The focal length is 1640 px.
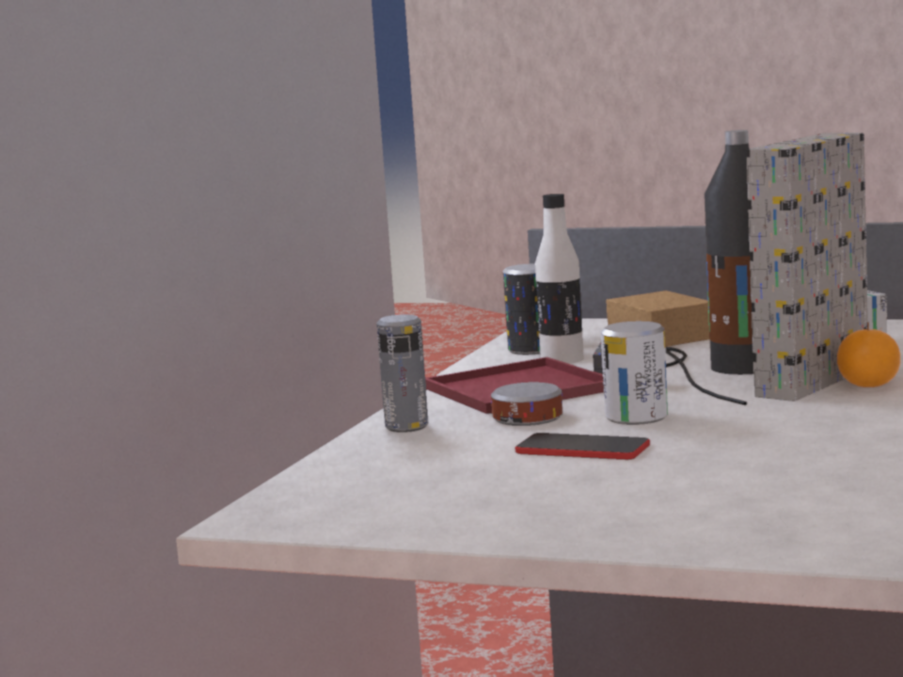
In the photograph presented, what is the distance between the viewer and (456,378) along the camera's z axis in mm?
2186

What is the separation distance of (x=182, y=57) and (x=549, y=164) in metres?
4.296

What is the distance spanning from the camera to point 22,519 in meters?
1.759

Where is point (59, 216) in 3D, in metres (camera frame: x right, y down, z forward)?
(-0.434, -0.135, 1.820)

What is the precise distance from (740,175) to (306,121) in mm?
664

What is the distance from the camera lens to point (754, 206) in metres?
1.952

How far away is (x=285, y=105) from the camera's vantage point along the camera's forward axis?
7.644 feet

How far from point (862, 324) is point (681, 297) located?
362 mm

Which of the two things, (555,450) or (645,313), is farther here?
(645,313)

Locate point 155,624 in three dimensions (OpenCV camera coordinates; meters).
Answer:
(-0.363, 0.351, 2.014)

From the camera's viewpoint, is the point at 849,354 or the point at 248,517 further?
the point at 849,354

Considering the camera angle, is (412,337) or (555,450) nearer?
(555,450)

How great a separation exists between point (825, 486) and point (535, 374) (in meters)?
0.631

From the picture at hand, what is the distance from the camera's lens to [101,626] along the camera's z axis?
6.241ft

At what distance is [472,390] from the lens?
2127mm

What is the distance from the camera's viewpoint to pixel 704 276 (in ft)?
8.384

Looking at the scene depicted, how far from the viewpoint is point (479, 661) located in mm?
3157
